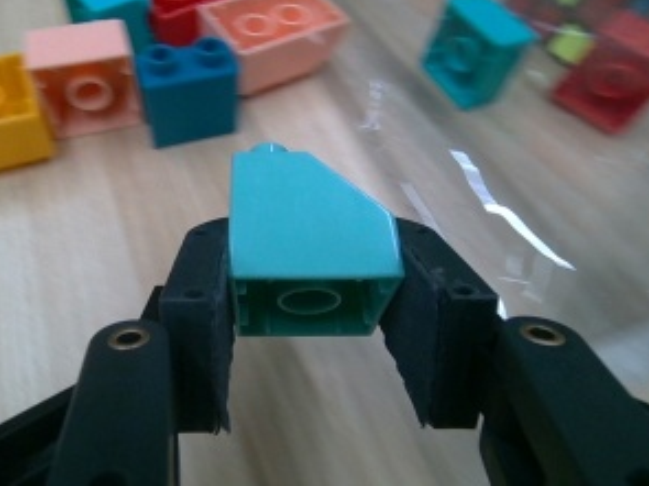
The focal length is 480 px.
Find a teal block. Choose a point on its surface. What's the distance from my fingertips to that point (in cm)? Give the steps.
Where the fingertips would meet: pixel (305, 259), depth: about 11.2 cm
Teal block: pixel (315, 247), depth: about 7.4 cm
Forward = object depth - fingertip depth = 7.4 - 11.2 = -3.8 cm
Right of the fingertips: about -0.2 cm
Down from the fingertips: about -0.5 cm
Total distance = sqrt(forward^2 + right^2 + down^2) = sqrt((-3.8)^2 + (-0.2)^2 + (-0.5)^2) = 3.8 cm
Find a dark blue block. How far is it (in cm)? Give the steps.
Location: (188, 73)
Edges: (144, 99), (237, 80)
Size in pixels = sqrt((237 - 144)^2 + (99 - 80)^2) = 95 px
Physical size: about 3.0 cm
Depth = focal length * physical size / size in pixels = 480 * 3.0 / 95 = 15.2 cm
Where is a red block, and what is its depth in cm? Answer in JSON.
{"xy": [606, 91], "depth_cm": 18.4}
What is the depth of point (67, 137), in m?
0.17
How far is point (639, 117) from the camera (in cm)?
19.8
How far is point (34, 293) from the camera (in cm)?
13.8
